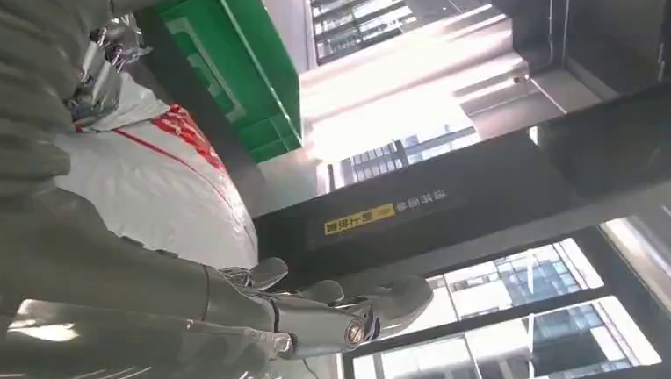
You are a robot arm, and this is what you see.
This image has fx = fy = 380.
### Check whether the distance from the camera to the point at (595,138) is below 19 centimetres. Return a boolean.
False

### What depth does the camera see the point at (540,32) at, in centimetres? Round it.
334 centimetres, roughly.

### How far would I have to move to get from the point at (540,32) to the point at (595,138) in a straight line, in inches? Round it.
Best guess: 139 inches.

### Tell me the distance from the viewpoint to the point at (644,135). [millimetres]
Its depth is about 405 millimetres.

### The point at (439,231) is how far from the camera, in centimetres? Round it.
Its depth is about 42 centimetres.

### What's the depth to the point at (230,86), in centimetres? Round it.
Depth: 60 centimetres.

